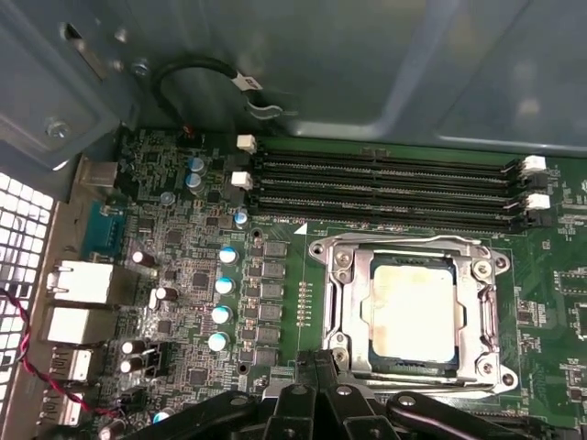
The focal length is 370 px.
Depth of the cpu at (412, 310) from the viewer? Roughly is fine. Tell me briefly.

Maybe 172 mm.

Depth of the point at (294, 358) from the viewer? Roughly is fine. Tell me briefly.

Maybe 173 mm.

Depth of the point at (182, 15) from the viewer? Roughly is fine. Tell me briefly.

Maybe 129 mm.

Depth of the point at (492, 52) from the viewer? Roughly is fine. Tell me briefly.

Maybe 134 mm.

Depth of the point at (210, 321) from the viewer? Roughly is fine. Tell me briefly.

Maybe 178 mm.

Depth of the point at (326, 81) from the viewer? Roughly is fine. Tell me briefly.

Maybe 162 mm.

